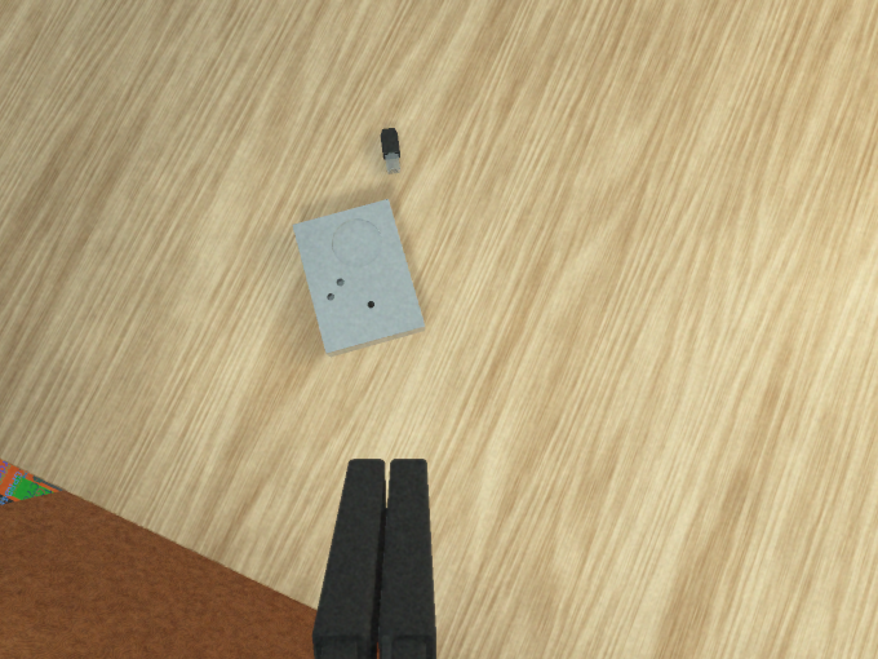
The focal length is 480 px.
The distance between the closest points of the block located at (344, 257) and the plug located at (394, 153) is 3.1 cm.
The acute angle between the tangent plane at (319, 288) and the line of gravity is 90 deg.
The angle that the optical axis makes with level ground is 80 deg.
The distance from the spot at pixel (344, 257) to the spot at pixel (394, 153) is 10.5 cm.
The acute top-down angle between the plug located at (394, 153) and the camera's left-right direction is 82 deg.
